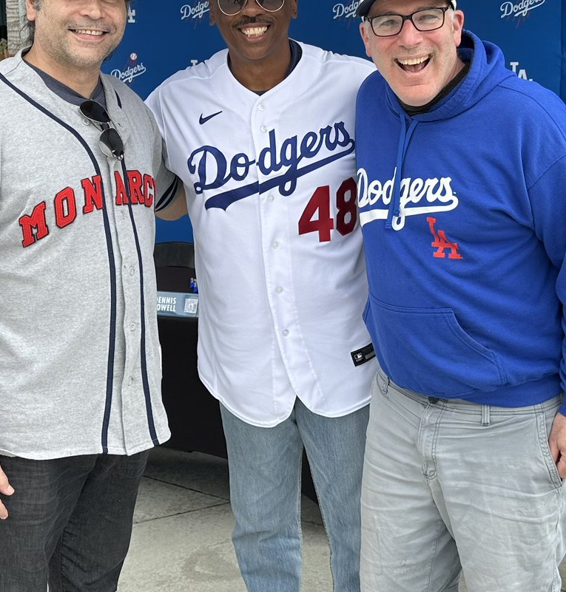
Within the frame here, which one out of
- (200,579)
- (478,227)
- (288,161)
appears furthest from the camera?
(200,579)

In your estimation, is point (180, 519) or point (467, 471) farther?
point (180, 519)

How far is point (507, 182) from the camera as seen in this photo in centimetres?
224

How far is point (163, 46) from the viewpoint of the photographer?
5122 mm

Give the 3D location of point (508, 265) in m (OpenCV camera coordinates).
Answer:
(0.48, -0.06, 2.29)

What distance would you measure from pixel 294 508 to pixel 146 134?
108 centimetres

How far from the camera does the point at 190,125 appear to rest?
9.13 ft

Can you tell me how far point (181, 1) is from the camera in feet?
16.5

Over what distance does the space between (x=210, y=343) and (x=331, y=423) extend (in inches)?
15.8

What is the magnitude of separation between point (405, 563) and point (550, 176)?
96 centimetres

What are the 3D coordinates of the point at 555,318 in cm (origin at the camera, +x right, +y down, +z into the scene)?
(60, 5, 234)

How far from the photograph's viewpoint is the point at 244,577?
2953 millimetres

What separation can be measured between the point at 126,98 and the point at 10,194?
503 mm

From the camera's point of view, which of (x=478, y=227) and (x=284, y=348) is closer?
(x=478, y=227)

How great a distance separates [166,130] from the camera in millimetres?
2826

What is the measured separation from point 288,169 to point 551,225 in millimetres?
718

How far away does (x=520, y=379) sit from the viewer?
7.61 ft

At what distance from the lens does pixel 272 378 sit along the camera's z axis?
107 inches

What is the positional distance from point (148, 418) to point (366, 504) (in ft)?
1.83

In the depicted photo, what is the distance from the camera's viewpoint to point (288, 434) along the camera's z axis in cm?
281

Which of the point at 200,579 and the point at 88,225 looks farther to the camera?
the point at 200,579

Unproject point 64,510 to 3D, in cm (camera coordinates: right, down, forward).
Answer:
(-51, 50, 247)

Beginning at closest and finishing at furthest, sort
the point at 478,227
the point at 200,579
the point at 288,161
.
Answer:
the point at 478,227, the point at 288,161, the point at 200,579
